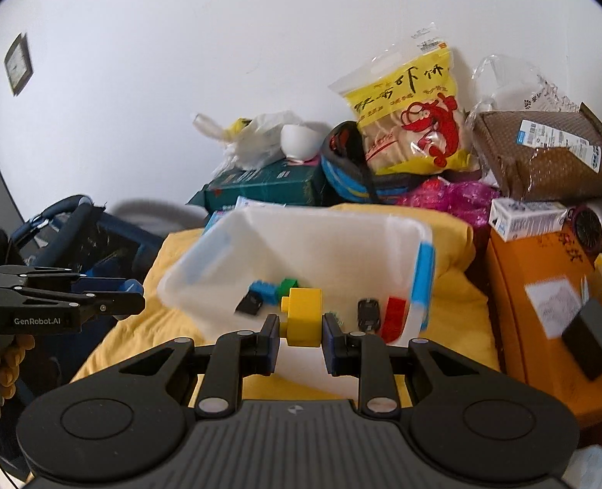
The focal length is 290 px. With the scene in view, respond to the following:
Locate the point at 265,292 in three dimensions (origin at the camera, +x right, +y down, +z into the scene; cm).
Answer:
(-5.1, 6.9, 40.5)

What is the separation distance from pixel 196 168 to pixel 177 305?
656 mm

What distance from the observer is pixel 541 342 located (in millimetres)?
184

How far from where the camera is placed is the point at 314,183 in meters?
0.54

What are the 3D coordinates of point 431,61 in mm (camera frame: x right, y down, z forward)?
(239, -339, 409)

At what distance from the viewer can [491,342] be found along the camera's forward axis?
10.68 inches

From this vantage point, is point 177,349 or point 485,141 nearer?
point 177,349

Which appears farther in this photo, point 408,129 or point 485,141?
point 408,129

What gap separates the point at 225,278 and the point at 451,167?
385mm

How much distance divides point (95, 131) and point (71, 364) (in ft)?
2.61

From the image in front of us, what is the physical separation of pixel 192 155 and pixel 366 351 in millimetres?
839

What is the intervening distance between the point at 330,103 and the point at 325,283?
0.42m

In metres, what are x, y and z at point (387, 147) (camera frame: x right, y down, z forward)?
(0.155, -0.176, 0.479)

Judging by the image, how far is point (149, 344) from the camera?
1.235 feet

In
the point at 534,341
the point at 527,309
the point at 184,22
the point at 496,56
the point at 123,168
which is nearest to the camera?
the point at 534,341

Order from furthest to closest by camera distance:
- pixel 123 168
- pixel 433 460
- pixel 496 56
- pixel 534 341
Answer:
1. pixel 123 168
2. pixel 496 56
3. pixel 534 341
4. pixel 433 460

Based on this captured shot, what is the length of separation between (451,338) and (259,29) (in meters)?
0.69

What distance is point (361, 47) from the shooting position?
0.48 metres

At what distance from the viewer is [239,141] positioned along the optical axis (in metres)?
0.55

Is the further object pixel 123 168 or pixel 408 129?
pixel 123 168

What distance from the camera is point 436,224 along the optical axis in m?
0.36

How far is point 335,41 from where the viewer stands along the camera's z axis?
486 mm

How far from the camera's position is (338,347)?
9.6cm
